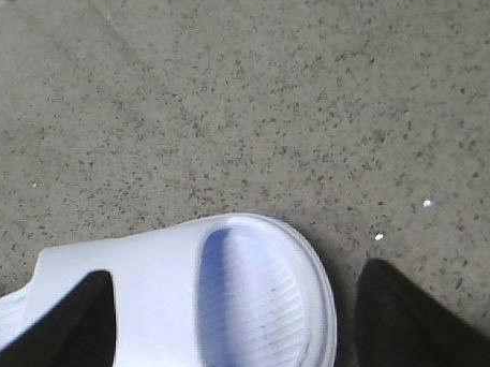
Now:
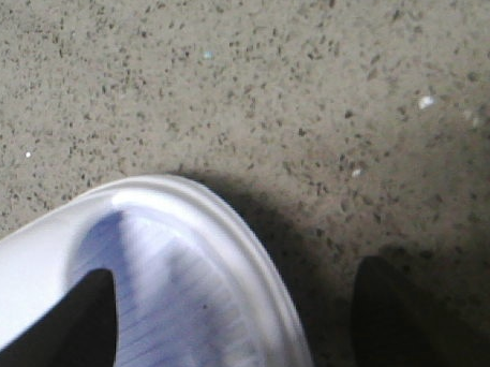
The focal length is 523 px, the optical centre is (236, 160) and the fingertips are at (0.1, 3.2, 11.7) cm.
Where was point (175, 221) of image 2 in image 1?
[267, 238]
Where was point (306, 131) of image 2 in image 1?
[352, 208]
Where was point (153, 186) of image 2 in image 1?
[256, 217]
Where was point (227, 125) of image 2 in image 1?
[302, 196]
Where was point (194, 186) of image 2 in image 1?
[281, 222]
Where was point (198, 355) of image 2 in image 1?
[262, 319]
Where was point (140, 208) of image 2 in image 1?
[245, 229]
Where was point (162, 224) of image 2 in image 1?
[256, 240]
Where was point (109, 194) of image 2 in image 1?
[226, 217]
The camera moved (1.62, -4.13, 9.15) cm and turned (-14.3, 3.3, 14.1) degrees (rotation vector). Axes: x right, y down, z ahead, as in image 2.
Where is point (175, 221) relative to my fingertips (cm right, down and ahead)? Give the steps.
Same point in image 1: (267, 238)
Lens distortion: small
With the camera's turn undone = (267, 238) rotated by (14.3, -3.3, -14.1) degrees = (239, 102)
Shift in y = 102 - 221 = -119 px
Pixels from centre = 102 - 160 = -58 px
Depth = (focal length * move down - pixels from centre * move ahead) / shift = (523 * (-4.13) - (-58) * 9.15) / (-119) = (-2159.99 - (-530.7)) / (-119) = -1629.29 / (-119) = 13.7 cm
Right of the camera = (x - centre x) * depth / focal length = (175 - 236) * 13.7 / 523 = -1.6 cm
Down from the camera = (y - centre y) * depth / focal length = (221 - 160) * 13.7 / 523 = 1.6 cm
From the fingertips = (right, down, depth) - fingertips = (-1.6, 1.6, 13.7) - (0.1, 3.2, 11.7) = (-1.7, -1.6, 2.0) cm
Is that point where the fingertips would close? no
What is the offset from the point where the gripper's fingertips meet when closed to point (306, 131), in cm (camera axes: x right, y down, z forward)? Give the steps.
Same point in image 1: (352, 208)
Lens distortion: small
With the camera's turn undone = (352, 208) rotated by (14.3, -3.3, -14.1) degrees = (314, 52)
Shift in y = 52 - 131 = -79 px
Pixels from centre = 52 - 160 = -108 px
Depth = (focal length * move down - pixels from centre * move ahead) / shift = (523 * (-4.13) - (-108) * 9.15) / (-79) = (-2159.99 - (-988.2)) / (-79) = -1171.79 / (-79) = 14.8 cm
Right of the camera = (x - centre x) * depth / focal length = (306 - 236) * 14.8 / 523 = 2.0 cm
Down from the camera = (y - centre y) * depth / focal length = (131 - 160) * 14.8 / 523 = -0.8 cm
From the fingertips = (right, down, depth) - fingertips = (2.0, -0.8, 14.8) - (0.1, 3.2, 11.7) = (1.9, -4.0, 3.1) cm
Is that point where the fingertips would close? no
